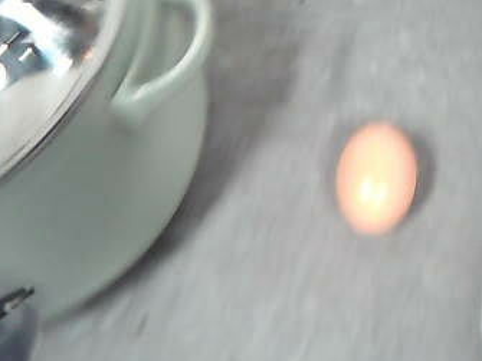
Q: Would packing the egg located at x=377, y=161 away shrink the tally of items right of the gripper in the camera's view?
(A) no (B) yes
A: B
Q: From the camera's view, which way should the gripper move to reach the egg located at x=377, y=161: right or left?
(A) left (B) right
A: B
